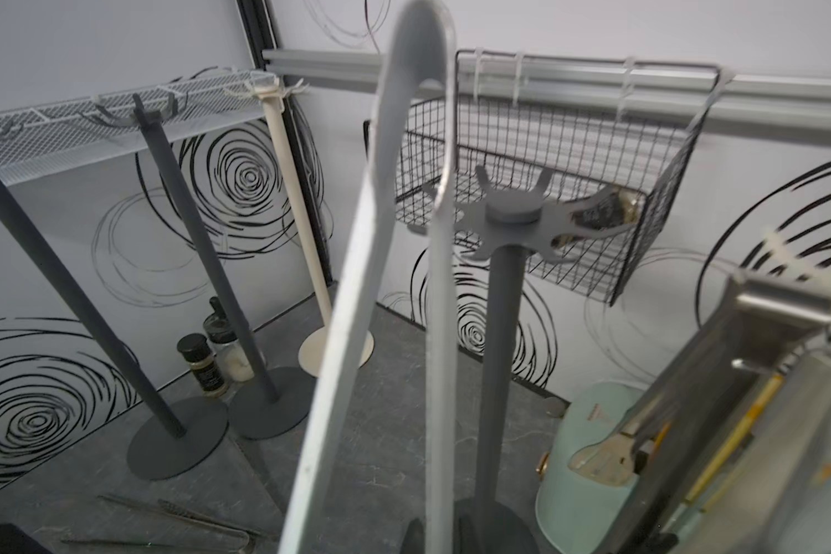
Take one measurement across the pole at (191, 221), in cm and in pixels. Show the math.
Actual size ≈ 38.8 cm
Edges: (147, 120), (271, 402)
Size in pixels = √((271 - 147)² + (402 - 120)²) = 308 px
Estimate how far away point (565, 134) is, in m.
0.41
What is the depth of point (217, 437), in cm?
57.0
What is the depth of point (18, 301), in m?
0.53
